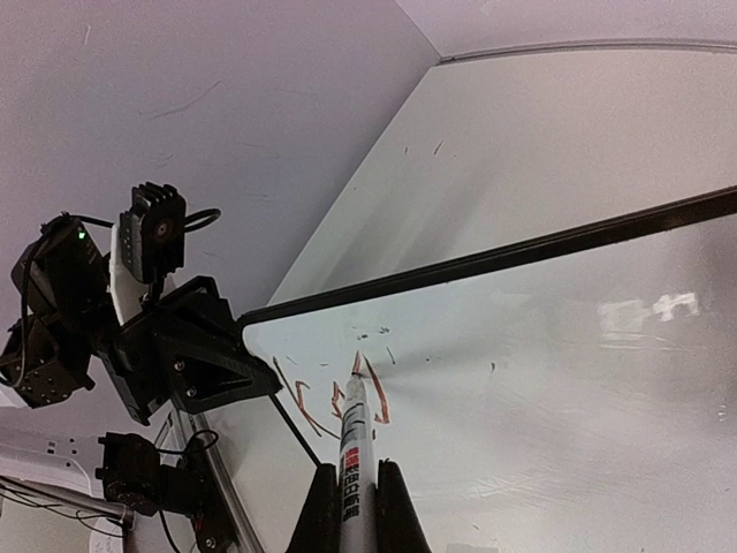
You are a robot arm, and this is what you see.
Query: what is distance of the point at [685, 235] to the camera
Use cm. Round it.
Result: Roughly 8 cm.
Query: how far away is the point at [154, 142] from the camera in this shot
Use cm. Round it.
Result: The camera is 48 cm from the point at [154, 142].
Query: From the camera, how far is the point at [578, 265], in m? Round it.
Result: Depth: 0.10 m.
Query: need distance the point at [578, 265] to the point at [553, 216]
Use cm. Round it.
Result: That's roughly 26 cm.
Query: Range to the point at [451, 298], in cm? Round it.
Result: Its depth is about 13 cm.
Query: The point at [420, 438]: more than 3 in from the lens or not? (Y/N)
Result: Y.
